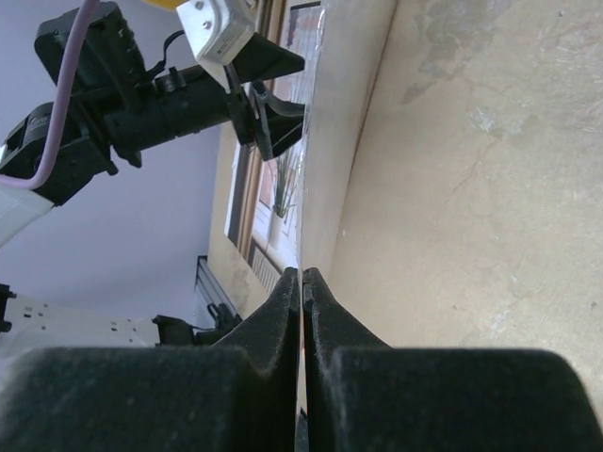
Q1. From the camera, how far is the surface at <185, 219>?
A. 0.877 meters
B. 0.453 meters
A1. A

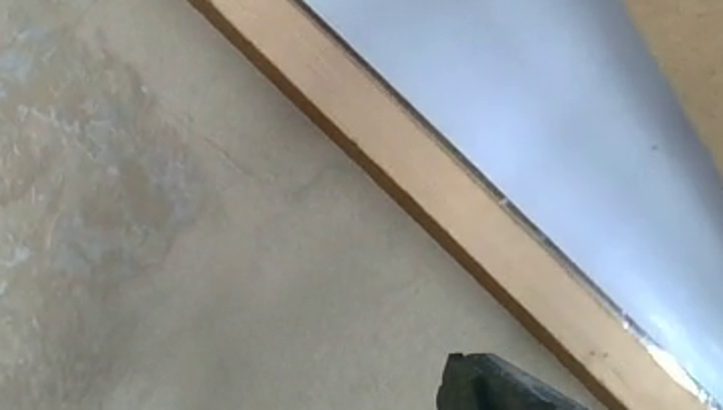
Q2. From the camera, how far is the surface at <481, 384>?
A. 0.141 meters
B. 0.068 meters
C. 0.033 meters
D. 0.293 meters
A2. A

